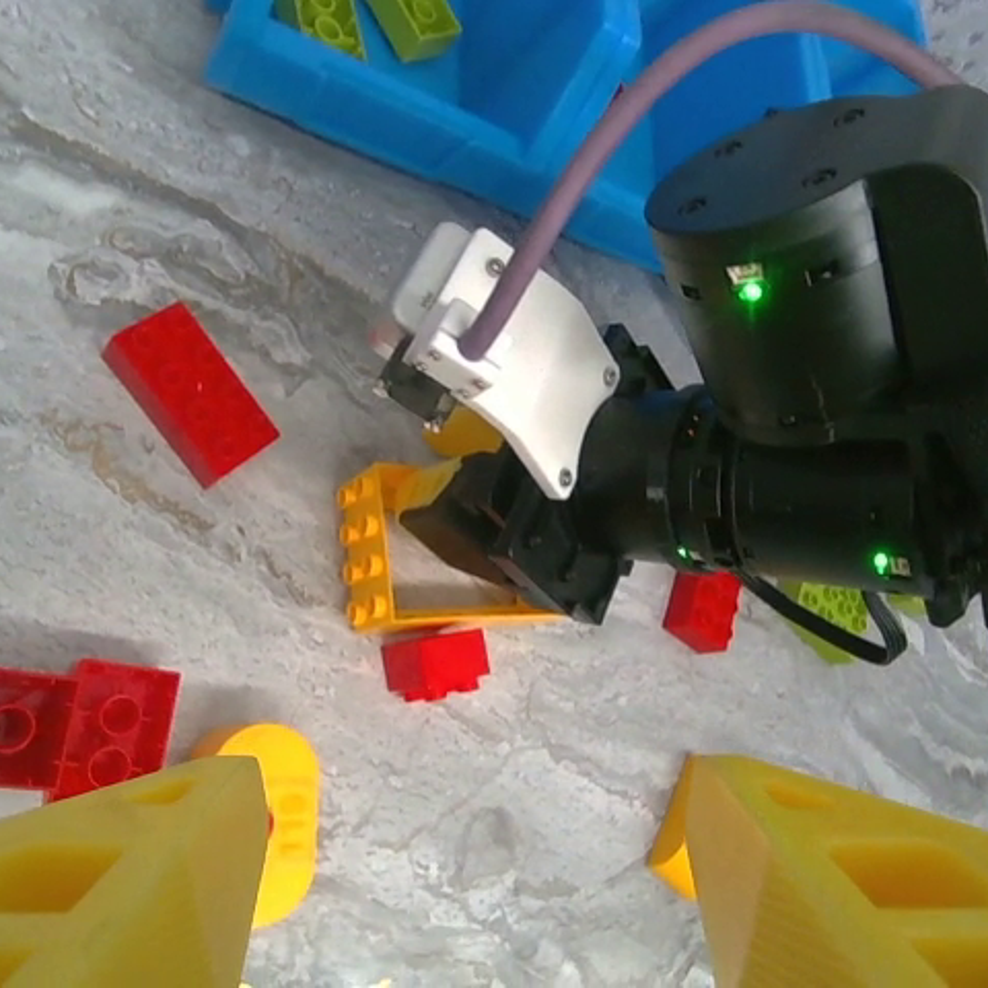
Q: To set a cup at the far right of the pair in the image, next to which object should it go, the red block located at (163, 359) or the green brick located at (420, 29)?
A: The green brick
Q: To guide a person at the camera from the red block located at (163, 359) to the green brick located at (420, 29), do I say go right or left?
A: Right
Q: If a loop walks image rows from top to bottom, which of the green brick located at (420, 29) or the red block located at (163, 359) does it hit last?
A: The red block
